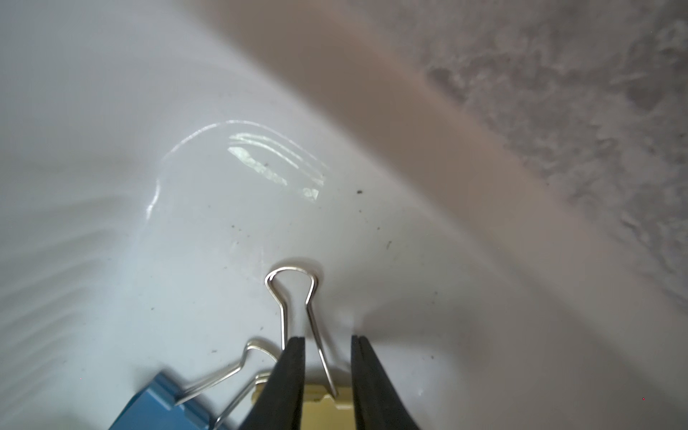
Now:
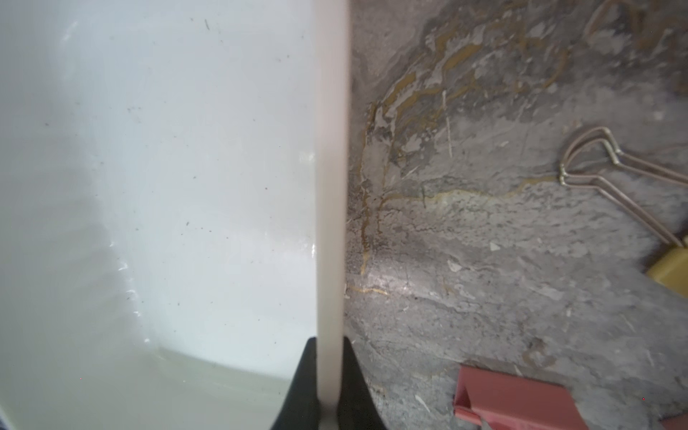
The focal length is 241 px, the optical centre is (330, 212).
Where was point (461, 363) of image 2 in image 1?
out of view
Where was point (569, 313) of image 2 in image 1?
out of view
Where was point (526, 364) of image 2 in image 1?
out of view
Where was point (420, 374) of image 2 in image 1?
out of view
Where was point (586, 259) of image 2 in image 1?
out of view
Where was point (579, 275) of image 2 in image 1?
out of view
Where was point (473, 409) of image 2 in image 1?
out of view
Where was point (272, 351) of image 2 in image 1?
out of view
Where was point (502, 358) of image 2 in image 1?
out of view
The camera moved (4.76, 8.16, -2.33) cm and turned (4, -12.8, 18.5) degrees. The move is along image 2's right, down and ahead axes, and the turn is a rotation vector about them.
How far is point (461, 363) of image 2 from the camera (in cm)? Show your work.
Match in image 1: out of view, so can't triangulate
Depth by eye: about 13.2 cm
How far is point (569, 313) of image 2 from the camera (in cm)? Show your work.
Match in image 1: out of view, so can't triangulate
Depth by eye: about 11.3 cm
